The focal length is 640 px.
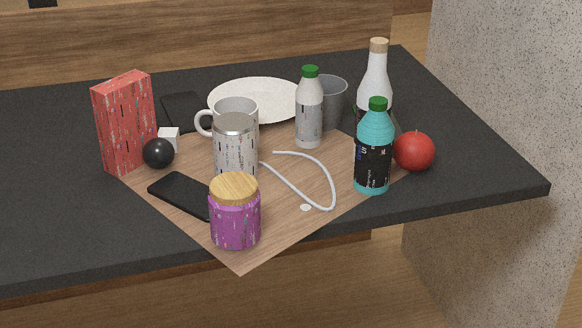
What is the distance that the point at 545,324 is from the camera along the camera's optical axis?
1.334 meters

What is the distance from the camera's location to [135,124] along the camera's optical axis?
1100 millimetres

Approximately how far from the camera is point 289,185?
1090 millimetres

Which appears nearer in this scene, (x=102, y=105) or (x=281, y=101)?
(x=102, y=105)

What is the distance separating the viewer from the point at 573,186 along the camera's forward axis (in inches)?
46.50

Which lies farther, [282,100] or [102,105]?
[282,100]

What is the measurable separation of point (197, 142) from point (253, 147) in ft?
0.611

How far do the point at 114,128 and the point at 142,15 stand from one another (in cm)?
49.7

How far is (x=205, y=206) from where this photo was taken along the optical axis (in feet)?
3.393

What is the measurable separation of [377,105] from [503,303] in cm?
72.6

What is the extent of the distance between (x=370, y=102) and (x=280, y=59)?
0.563 meters

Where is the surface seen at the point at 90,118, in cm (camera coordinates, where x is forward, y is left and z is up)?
(128.6, 40.1, 9.0)

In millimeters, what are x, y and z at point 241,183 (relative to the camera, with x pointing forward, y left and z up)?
(932, 72, -29)

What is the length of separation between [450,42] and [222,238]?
2.816ft

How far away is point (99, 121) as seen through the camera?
107.0cm

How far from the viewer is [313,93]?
113.7 cm

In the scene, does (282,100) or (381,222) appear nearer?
(381,222)

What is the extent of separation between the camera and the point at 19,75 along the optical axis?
57.68 inches

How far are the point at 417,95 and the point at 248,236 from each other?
0.605 metres

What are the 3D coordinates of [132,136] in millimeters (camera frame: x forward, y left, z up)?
(1104, 272, 46)

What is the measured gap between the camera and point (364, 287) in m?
1.892
